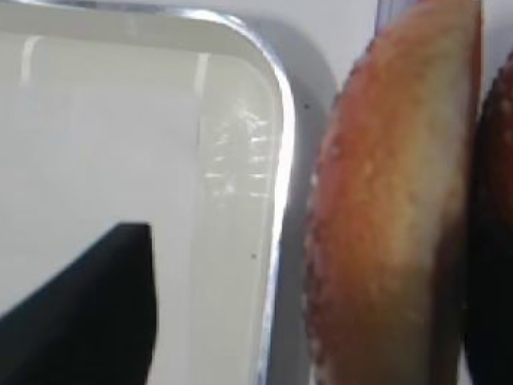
What's the fingertip-to-target distance if the target is the tray-side bun at <402, 249>?
1) 13 cm
2) 3 cm
3) 1 cm
4) 6 cm
2) 3 cm

